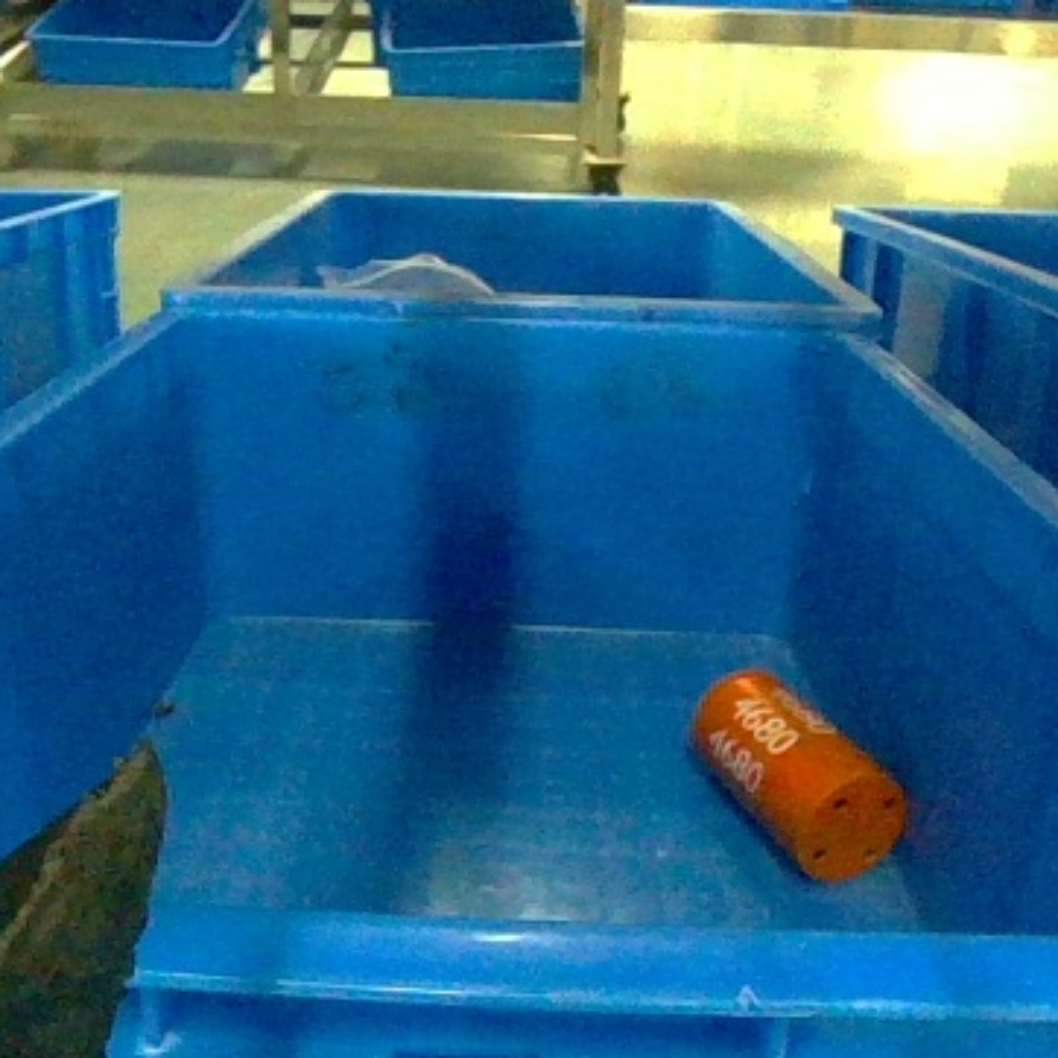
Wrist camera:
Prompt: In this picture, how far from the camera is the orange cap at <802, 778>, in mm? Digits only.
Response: 411

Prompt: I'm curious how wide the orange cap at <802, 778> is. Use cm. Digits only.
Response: 4.2

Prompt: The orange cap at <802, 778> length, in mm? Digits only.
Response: 89

